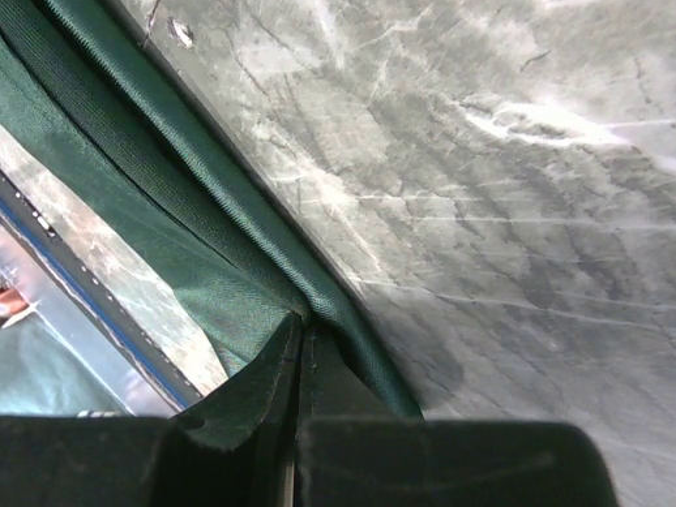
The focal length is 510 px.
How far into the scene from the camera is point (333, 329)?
13.1 cm

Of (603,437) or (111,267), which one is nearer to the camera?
(603,437)

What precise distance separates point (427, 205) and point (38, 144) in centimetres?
12.8

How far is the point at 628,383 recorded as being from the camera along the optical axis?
3.54 inches

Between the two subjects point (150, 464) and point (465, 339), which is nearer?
point (150, 464)

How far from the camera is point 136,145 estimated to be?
0.123 meters

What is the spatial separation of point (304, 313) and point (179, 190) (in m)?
0.044

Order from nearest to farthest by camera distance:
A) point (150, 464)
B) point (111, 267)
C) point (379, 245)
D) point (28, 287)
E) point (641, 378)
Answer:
point (150, 464) → point (641, 378) → point (379, 245) → point (111, 267) → point (28, 287)

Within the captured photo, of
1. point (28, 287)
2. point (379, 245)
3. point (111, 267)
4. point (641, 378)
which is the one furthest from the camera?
point (28, 287)

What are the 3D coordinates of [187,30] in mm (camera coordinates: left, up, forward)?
(32, 47, 107)

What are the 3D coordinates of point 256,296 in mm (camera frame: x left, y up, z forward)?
(23, -12, 145)

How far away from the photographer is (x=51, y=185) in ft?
0.836

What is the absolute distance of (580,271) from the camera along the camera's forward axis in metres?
0.082

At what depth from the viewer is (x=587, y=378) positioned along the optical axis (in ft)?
0.314

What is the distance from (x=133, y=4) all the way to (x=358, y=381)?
0.312 feet

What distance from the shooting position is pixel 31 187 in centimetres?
28.6

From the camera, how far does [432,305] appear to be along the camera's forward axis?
0.368ft

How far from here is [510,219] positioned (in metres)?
0.084

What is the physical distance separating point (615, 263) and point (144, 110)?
0.339ft

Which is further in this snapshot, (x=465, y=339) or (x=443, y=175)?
(x=465, y=339)

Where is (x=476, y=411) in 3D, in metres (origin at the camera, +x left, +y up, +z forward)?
(-0.035, -0.039, 0.128)

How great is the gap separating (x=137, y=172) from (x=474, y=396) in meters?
0.099

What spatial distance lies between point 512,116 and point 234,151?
0.237 ft
